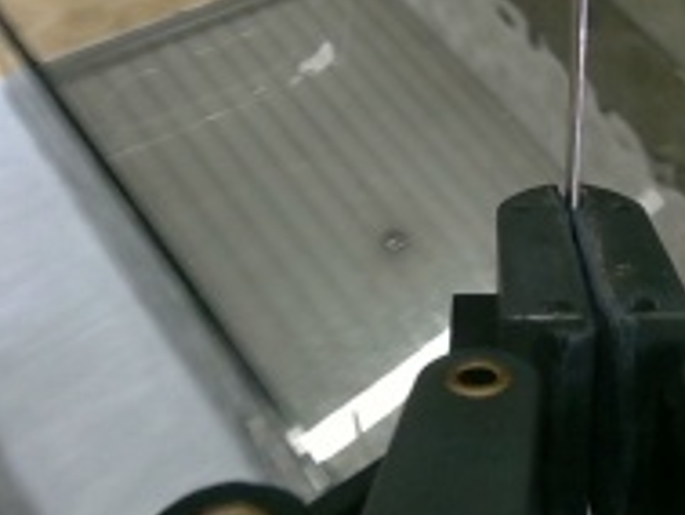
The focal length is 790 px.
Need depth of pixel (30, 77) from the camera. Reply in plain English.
20.2 centimetres from the camera.
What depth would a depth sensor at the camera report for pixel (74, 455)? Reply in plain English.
Pixel (74, 455) sits about 23.4 centimetres away.
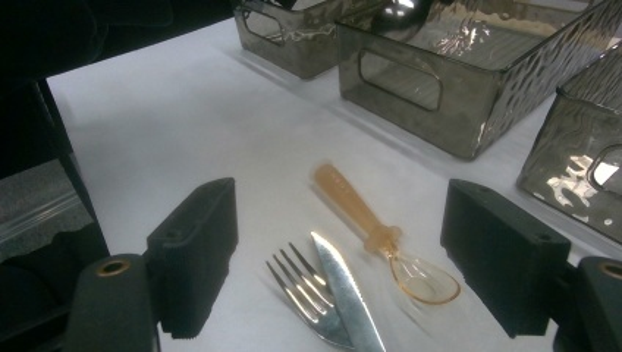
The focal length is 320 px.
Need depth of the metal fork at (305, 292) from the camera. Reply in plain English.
18.5 centimetres from the camera.
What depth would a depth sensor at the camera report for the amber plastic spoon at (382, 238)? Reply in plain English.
The amber plastic spoon at (382, 238) sits about 19.9 centimetres away.
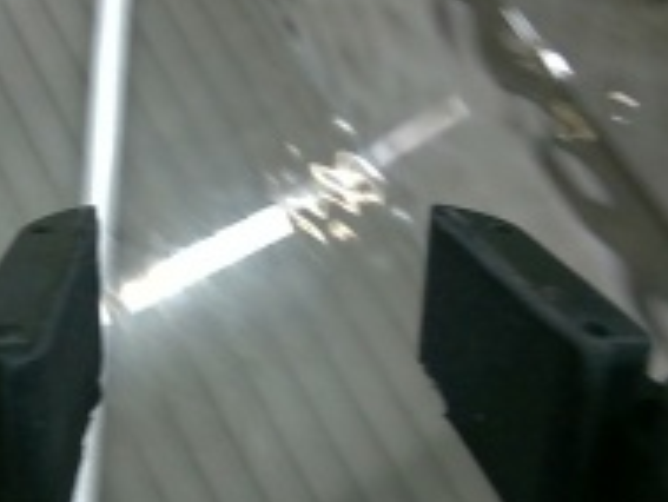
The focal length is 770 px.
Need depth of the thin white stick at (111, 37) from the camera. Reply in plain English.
20.0 centimetres from the camera.
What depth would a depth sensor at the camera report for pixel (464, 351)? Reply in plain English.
Pixel (464, 351) sits about 9.7 centimetres away.
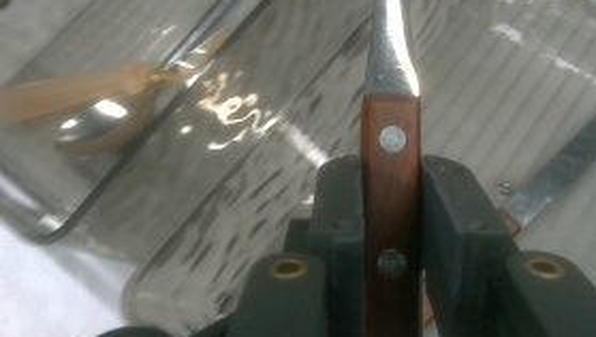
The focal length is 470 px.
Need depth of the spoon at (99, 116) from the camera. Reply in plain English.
24.3 centimetres from the camera.
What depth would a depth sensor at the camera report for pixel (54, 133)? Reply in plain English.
Pixel (54, 133) sits about 26.3 centimetres away.
